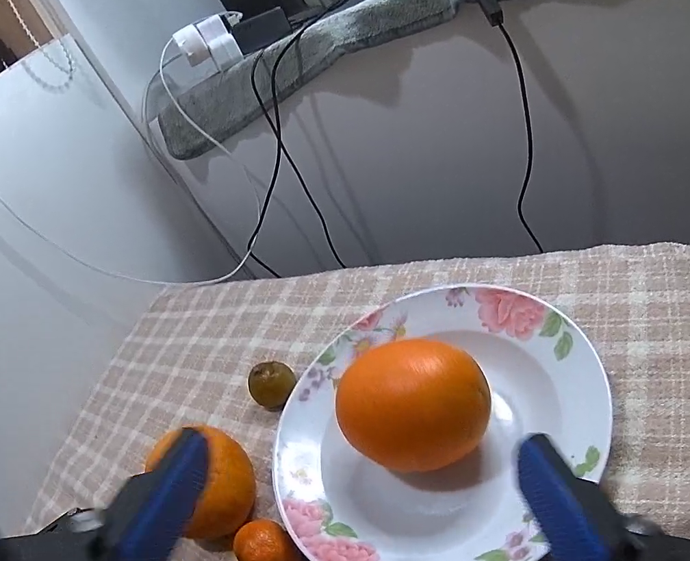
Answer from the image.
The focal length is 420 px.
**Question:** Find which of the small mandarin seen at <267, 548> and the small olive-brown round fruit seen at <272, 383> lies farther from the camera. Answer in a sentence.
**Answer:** The small olive-brown round fruit is farther.

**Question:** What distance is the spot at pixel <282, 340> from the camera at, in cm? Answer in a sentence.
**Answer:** The depth is 34.4 centimeters.

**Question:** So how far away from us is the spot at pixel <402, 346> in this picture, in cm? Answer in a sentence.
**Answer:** It's about 18.4 centimeters away.

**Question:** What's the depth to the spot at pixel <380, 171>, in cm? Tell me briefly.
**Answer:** Somewhere near 46.4 centimeters.

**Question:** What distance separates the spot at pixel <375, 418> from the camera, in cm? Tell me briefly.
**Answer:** Depth: 16.9 centimeters.

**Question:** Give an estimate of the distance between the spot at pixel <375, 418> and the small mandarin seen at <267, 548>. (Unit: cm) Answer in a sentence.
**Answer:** They're about 9.4 centimeters apart.

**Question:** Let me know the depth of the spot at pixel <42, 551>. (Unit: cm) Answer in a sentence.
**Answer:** It's about 5.5 centimeters away.

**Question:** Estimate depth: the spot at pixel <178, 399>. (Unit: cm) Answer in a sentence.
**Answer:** Its depth is about 35.4 centimeters.

